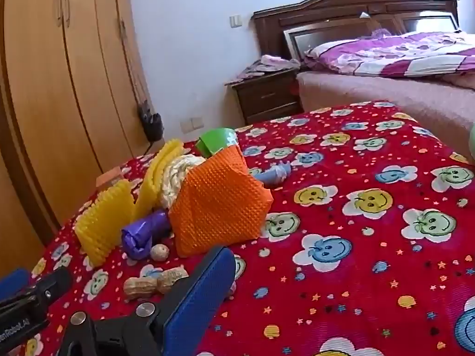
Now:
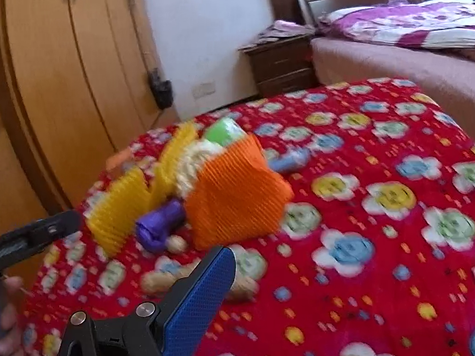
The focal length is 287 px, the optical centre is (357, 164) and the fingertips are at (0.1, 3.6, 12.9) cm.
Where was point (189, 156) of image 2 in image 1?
[175, 169]
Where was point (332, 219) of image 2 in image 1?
[311, 224]
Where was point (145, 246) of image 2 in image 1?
[130, 254]
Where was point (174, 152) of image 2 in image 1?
[161, 164]
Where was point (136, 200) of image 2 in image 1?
[122, 210]
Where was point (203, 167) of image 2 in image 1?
[188, 175]
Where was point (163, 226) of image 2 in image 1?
[148, 235]
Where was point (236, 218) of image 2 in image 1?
[218, 224]
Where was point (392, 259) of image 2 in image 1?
[371, 255]
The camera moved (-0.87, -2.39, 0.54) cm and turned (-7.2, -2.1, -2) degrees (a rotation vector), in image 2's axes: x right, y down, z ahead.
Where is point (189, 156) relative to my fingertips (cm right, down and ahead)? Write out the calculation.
In image 1: (175, 169)
Lens distortion: large, but it mostly cancels out here
Without the rotation = (175, 169) rotated by (7.2, 2.1, 2) degrees = (189, 127)
Shift in y = 127 - 156 = -29 px
Pixels from centre = 127 - 164 = -37 px
Depth = (focal length × move down - pixels from centre × move ahead) / shift = (287 × (-2.39) - (-37) × 0.54) / (-29) = (-685.93 - (-19.98)) / (-29) = -665.95 / (-29) = 23.0 cm
Right of the camera ≈ -15.4 cm
Down from the camera ≈ -0.7 cm
From the fingertips = (right, down, depth) - fingertips = (-15.4, -0.7, 23.0) - (0.1, 3.6, 12.9) = (-15.5, -4.3, 10.1) cm
Between the fingers? no
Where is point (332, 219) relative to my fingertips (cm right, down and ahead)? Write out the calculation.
In image 1: (311, 224)
Lens distortion: small
Without the rotation = (311, 224) rotated by (7.2, 2.1, 2) degrees = (321, 186)
Shift in y = 186 - 219 = -33 px
Pixels from centre = 186 - 164 = 22 px
Depth = (focal length × move down - pixels from centre × move ahead) / shift = (287 × (-2.39) - 22 × 0.54) / (-33) = (-685.93 - 11.88) / (-33) = -697.81 / (-33) = 21.1 cm
Right of the camera = (x - centre x) × depth / focal length = (332 - 357) × 21.1 / 287 = -1.8 cm
Down from the camera = (y - centre y) × depth / focal length = (219 - 164) × 21.1 / 287 = 4.0 cm
From the fingertips = (right, down, depth) - fingertips = (-1.8, 4.0, 21.1) - (0.1, 3.6, 12.9) = (-1.9, 0.4, 8.2) cm
Between the fingers? no
